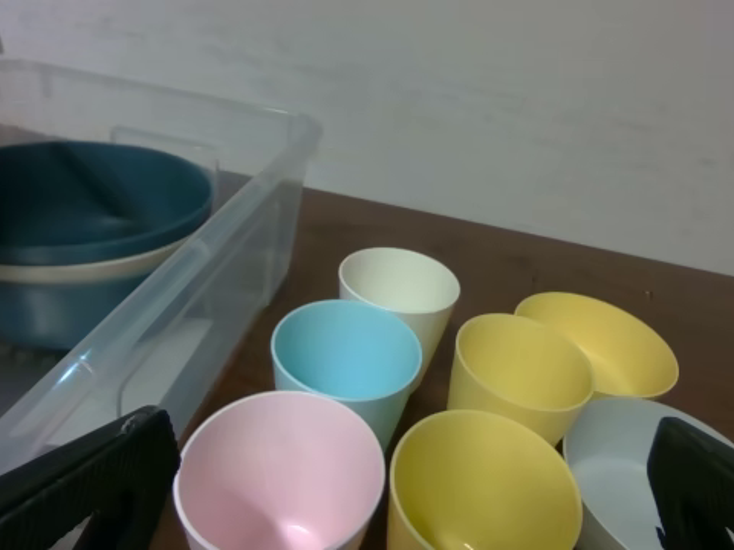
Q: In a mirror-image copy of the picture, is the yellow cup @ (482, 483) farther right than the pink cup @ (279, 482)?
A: No.
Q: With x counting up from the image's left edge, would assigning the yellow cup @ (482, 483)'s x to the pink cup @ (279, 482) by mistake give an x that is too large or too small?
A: Too large.
